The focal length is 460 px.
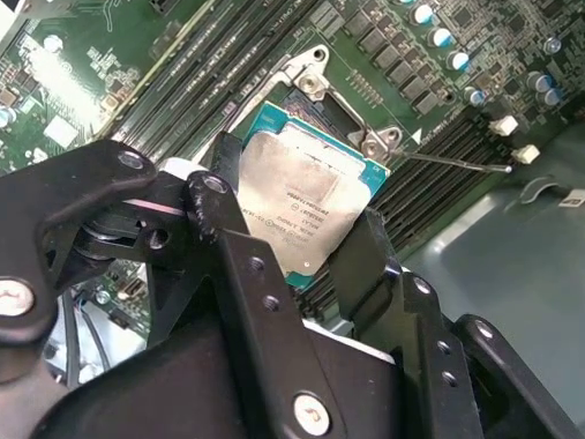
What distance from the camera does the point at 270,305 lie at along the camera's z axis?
80 millimetres

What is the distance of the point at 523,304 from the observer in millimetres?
200

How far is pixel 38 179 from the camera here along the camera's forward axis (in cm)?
8.2

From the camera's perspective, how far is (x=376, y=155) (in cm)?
23.7

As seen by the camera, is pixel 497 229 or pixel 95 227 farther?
pixel 497 229

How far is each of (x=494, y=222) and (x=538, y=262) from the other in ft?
0.138

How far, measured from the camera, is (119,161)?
3.99 inches

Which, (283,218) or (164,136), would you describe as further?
(164,136)

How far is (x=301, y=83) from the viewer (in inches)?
8.52

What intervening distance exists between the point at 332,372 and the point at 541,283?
0.504ft

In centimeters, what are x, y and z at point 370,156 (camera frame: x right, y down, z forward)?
(4.0, -3.2, 23.6)

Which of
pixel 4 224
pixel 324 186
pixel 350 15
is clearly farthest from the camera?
pixel 350 15

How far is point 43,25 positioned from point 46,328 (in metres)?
0.194

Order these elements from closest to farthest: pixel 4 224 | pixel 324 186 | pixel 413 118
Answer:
1. pixel 4 224
2. pixel 324 186
3. pixel 413 118

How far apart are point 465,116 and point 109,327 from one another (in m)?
0.248

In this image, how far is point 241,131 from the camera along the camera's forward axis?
0.230 meters

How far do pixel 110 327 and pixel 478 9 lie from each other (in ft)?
0.911

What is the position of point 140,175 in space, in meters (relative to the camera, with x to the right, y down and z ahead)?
(-0.034, -0.010, 0.101)

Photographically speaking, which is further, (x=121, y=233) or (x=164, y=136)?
(x=164, y=136)

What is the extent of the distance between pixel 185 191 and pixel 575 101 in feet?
0.726

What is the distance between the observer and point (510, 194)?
0.252 metres

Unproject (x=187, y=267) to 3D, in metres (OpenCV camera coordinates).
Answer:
(-0.023, 0.010, 0.099)

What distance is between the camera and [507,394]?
0.343ft
